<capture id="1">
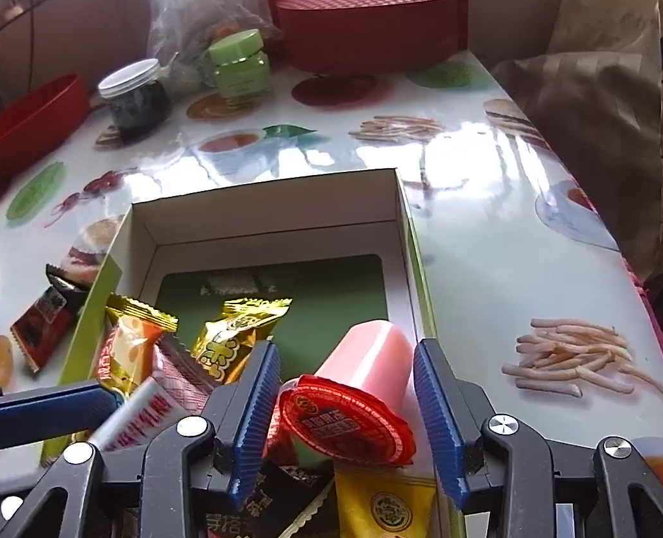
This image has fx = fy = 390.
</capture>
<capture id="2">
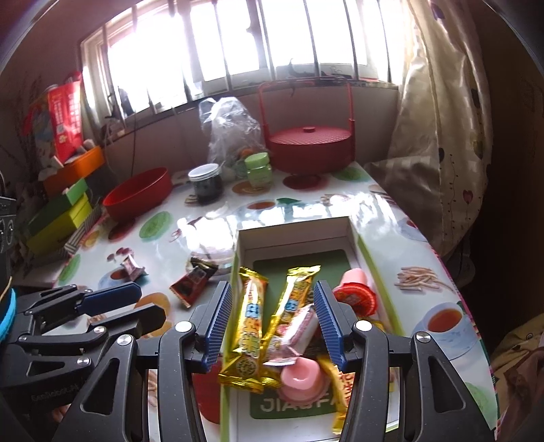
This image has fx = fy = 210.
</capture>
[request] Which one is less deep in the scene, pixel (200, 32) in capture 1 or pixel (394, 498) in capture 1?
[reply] Pixel (394, 498) in capture 1
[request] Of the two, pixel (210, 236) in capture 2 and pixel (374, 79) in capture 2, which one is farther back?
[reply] Pixel (374, 79) in capture 2
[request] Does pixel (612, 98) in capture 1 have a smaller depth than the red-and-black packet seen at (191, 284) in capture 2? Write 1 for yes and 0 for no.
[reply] 0
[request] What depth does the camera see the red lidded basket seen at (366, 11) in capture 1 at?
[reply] 31.0 centimeters
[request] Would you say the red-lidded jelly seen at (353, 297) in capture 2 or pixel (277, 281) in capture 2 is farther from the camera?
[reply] Pixel (277, 281) in capture 2
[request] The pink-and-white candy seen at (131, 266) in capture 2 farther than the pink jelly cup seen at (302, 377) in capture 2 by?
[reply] 15.5 centimeters
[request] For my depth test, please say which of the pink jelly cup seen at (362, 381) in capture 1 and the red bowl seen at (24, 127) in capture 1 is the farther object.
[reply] The red bowl
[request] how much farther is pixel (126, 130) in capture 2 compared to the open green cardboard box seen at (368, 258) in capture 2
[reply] 35.7 centimeters
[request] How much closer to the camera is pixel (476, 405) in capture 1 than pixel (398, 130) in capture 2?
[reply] 46.4 centimeters
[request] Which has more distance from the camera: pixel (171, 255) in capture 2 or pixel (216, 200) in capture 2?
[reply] Pixel (216, 200) in capture 2
